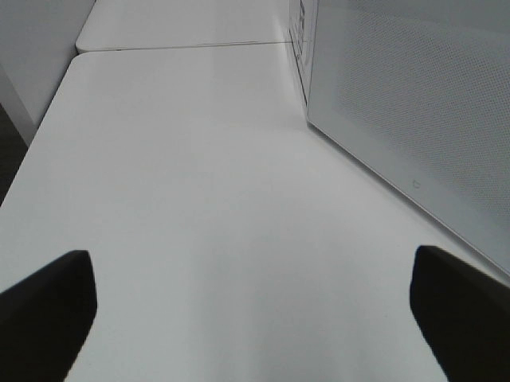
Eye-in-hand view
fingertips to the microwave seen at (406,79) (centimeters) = 30.4
